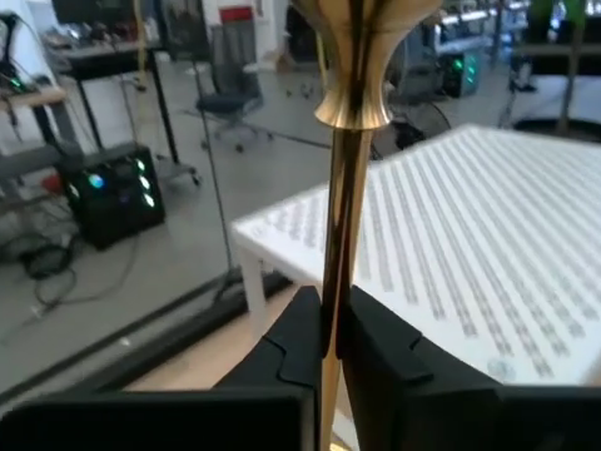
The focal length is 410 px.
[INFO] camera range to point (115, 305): 180.4 cm
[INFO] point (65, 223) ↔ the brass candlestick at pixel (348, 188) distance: 266.7 cm
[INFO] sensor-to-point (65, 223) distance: 234.8 cm
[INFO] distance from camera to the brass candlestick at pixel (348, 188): 8.0 cm
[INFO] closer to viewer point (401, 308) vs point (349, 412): Point (401, 308)
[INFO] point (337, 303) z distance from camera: 9.2 cm
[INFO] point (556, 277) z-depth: 21.6 cm
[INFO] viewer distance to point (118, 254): 217.9 cm
